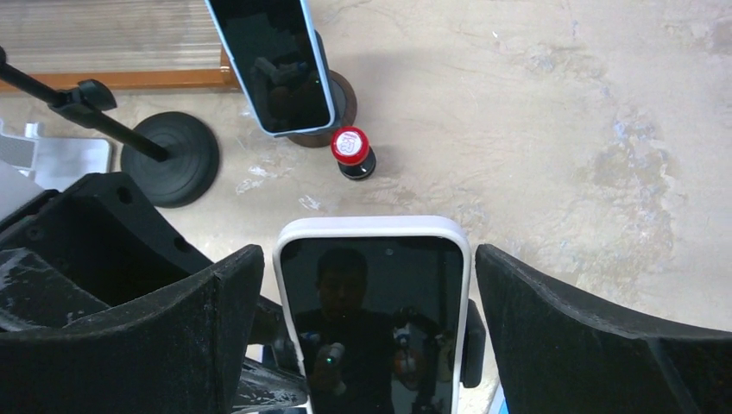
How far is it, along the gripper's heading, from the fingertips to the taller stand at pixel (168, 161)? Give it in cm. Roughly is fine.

about 22 centimeters

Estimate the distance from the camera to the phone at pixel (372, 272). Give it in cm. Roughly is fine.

about 14 centimeters

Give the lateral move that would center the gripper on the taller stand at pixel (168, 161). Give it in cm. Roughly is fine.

left 23 centimeters

